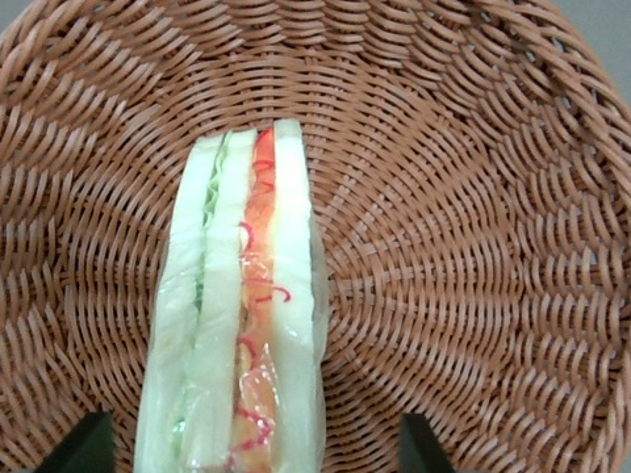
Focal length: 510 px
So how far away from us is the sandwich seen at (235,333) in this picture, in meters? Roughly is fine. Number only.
0.14
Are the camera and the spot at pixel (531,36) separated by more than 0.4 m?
No
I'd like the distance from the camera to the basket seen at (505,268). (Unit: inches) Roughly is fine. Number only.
9
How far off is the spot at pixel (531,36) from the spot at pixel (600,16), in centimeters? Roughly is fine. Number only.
9
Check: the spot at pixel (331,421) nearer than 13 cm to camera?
No
